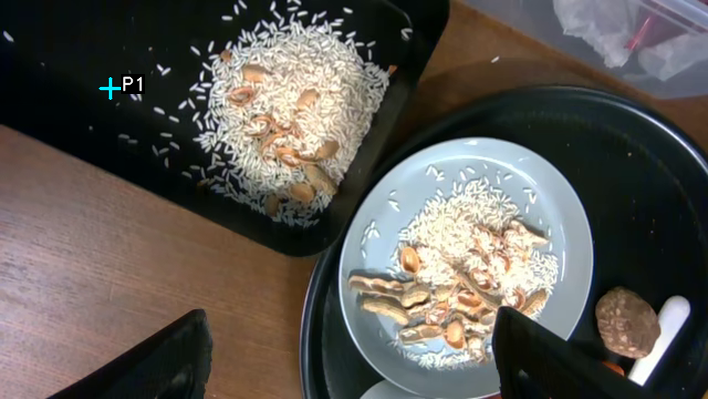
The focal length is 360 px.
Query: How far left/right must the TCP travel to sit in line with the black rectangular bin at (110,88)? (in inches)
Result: Left 6.0 inches
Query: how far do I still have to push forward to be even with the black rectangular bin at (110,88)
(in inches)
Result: 6.3 inches
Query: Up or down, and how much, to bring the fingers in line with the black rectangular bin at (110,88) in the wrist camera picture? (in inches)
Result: Up 1.4 inches
